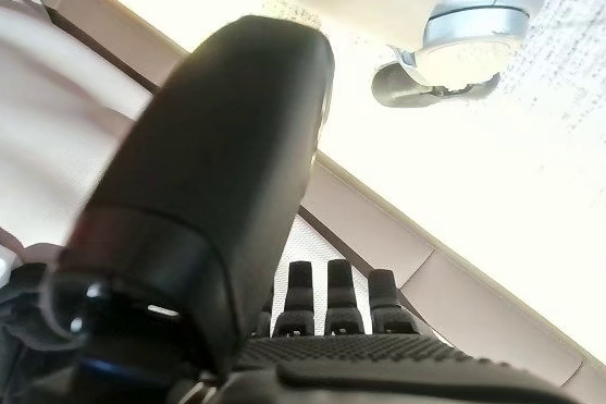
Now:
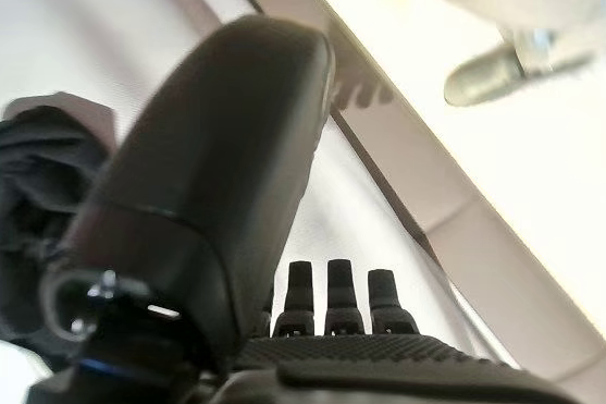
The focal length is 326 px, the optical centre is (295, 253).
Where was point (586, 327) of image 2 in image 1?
[561, 341]
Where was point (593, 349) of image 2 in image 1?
[573, 361]
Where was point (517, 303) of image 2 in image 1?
[495, 335]
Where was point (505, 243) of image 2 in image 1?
[470, 284]
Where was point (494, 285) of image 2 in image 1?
[471, 324]
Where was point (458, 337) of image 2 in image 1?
hidden
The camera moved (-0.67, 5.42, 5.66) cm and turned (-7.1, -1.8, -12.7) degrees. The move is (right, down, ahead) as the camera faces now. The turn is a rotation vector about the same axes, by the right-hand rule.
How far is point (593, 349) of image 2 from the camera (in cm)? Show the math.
Match in image 1: (573, 361)
Lens distortion: small
Without the rotation = (573, 361) rotated by (7.1, 1.8, 12.7) degrees = (552, 378)
Shift in x = 552 - 593 = -41 px
Pixels from centre = 552 - 295 = 257 px
Depth = (focal length * move right - pixels from centre * move ahead) / shift = (326 * (-0.67) - 257 * 5.66) / (-41) = (-218.42 - 1454.62) / (-41) = -1673.04 / (-41) = 40.8 cm
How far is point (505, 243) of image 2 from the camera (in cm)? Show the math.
Match in image 1: (470, 284)
Lens distortion: small
Without the rotation = (470, 284) rotated by (7.1, 1.8, 12.7) degrees = (474, 283)
Shift in y = 283 - 243 = 40 px
Pixels from centre = 283 - 253 = 30 px
Depth = (focal length * move down - pixels from centre * move ahead) / shift = (326 * 5.42 - 30 * 5.66) / 40 = (1766.92 - 169.8) / 40 = 1597.12 / 40 = 39.9 cm
